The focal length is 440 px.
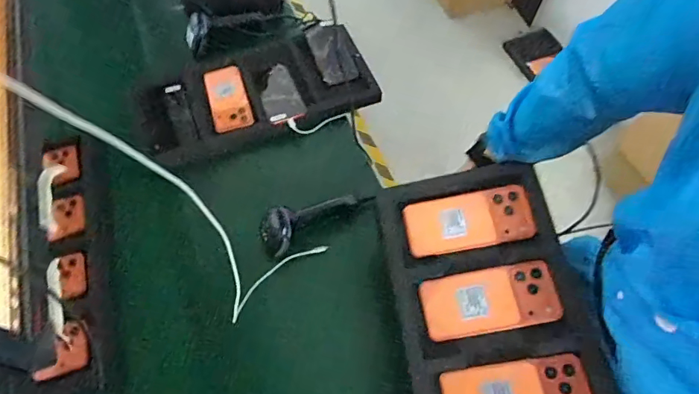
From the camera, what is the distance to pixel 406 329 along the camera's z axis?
56.2 cm

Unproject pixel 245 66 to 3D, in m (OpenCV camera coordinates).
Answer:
(-0.223, -0.279, 0.948)

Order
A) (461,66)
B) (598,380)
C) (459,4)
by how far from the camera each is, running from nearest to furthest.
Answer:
1. (598,380)
2. (459,4)
3. (461,66)

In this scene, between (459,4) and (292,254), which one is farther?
(459,4)

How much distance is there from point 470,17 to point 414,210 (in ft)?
5.865

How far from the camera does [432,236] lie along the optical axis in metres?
0.607

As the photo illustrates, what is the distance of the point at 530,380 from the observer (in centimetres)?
51.5

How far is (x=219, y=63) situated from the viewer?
3.130ft

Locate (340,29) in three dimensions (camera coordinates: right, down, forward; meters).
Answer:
(-0.019, -0.371, 0.982)

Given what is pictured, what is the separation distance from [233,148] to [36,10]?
1.468 feet

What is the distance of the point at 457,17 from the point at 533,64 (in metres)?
0.489

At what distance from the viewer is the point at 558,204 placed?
137.4 centimetres

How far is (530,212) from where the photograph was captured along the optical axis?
58.7cm

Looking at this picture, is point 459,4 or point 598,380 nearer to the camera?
point 598,380

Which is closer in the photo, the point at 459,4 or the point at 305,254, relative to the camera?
the point at 305,254

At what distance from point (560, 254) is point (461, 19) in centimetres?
180.7

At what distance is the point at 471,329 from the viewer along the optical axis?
551mm

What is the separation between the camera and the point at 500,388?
51.9 cm

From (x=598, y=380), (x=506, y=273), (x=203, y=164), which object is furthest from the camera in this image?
(x=203, y=164)

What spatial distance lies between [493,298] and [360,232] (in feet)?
0.924

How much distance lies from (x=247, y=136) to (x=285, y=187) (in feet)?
0.424

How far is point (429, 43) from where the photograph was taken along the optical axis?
2428 millimetres

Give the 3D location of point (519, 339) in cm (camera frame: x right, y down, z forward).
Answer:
(20.6, 17.3, 53.6)
